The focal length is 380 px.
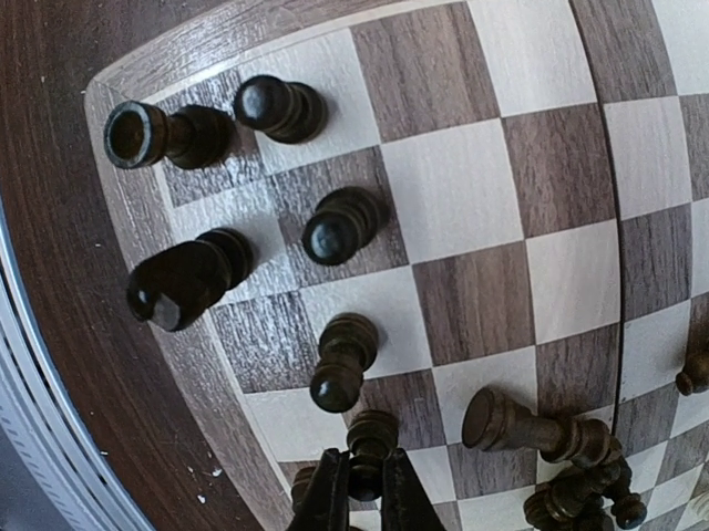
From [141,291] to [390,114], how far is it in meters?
0.066

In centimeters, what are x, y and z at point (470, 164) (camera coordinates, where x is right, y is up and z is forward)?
(2.6, 2.3, 8.5)

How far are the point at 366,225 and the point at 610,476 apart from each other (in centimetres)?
11.1

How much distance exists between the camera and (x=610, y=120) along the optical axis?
0.077 metres

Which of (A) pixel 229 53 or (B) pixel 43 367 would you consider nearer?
(A) pixel 229 53

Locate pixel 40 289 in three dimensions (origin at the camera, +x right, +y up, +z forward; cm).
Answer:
(-16.3, -1.4, 14.3)

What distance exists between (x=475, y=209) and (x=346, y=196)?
3.1 centimetres

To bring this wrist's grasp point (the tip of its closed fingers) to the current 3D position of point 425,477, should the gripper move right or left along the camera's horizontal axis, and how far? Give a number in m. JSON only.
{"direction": "right", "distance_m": 0.021}

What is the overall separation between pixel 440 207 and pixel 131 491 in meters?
0.249

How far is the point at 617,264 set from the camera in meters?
0.086

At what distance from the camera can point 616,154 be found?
0.258ft

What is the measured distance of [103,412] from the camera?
0.160 meters

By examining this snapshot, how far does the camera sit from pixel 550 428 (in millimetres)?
88

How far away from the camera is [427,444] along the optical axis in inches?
4.27

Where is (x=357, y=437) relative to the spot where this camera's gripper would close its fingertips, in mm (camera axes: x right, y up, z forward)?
(-3, 7, 3)

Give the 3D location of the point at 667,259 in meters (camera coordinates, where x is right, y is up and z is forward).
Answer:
(0.089, 0.001, 0.084)

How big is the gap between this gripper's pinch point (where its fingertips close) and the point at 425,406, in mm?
25

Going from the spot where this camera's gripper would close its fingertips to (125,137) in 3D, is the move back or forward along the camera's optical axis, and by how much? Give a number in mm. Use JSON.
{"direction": "back", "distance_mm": 29}

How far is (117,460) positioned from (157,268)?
7.44 inches

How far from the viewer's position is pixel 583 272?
88 millimetres

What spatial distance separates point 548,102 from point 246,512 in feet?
0.733

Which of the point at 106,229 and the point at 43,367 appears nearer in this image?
the point at 106,229

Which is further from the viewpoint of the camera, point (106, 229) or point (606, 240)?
point (106, 229)

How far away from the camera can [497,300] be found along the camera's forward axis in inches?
3.66

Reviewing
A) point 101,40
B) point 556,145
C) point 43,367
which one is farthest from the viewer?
point 43,367

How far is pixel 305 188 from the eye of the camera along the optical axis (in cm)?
9.1

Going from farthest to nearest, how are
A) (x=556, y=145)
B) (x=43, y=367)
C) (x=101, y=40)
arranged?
(x=43, y=367) > (x=101, y=40) > (x=556, y=145)
